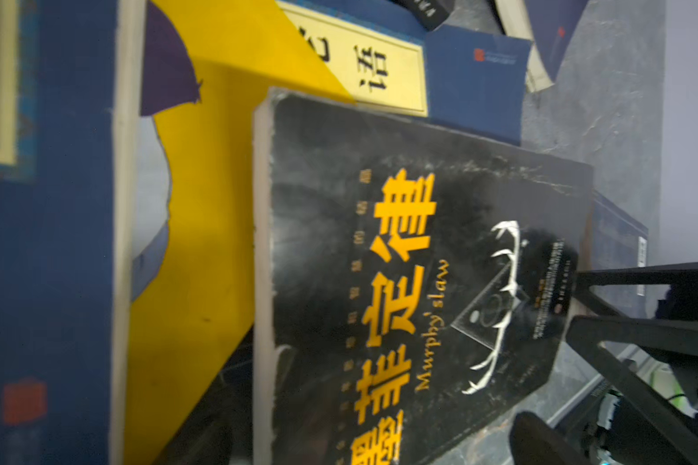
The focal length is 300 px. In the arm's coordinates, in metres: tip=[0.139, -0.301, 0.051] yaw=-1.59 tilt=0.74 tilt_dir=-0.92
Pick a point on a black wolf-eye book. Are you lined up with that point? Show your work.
Black wolf-eye book: pixel (419, 226)
Going straight down, the gripper lands at: (340, 417)
Offset right in the picture ~ 0.024 m
Offset up in the picture ~ 0.062 m
Picture right, in the arm's axes = (cos(yaw), sin(yaw)) = (cos(-1.59), sin(-1.59)) = (-0.019, -1.000)
Picture up, in the arm's axes = (-sin(yaw), cos(yaw)) = (1.000, -0.019)
Move = offset right * picture right + offset up * picture up = 0.024 * (-0.019, -1.000) + 0.062 * (1.000, -0.019) = (0.062, -0.025) m
Target = tip + move = (0.139, -0.301) + (0.062, -0.025) = (0.201, -0.326) m
Length of the move = sqrt(0.062**2 + (-0.025)**2) = 0.067 m
Lined up (within 0.02 m)? 0.067 >= 0.02, so no
